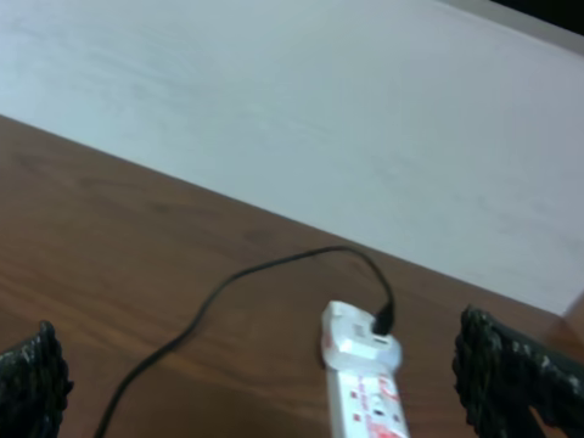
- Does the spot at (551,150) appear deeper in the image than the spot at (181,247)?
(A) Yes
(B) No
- (A)
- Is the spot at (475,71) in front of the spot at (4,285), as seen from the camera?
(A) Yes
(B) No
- (B)
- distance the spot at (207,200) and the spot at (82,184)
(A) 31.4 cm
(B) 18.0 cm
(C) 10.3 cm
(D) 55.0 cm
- (B)
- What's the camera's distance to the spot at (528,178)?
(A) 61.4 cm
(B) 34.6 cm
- (A)
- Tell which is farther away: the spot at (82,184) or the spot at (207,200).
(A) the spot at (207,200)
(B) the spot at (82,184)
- (A)
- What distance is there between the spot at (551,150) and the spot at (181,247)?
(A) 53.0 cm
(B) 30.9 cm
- (A)
